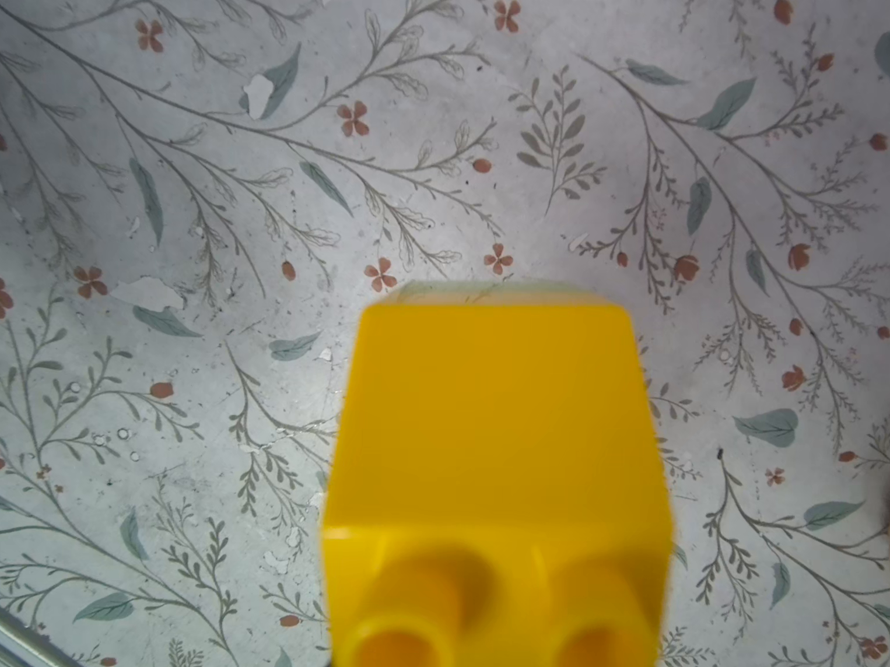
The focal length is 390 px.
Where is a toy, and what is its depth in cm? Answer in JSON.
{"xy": [553, 537], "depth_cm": 5.6}
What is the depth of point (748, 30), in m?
0.17
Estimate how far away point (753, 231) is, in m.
0.18
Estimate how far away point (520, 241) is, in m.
0.18
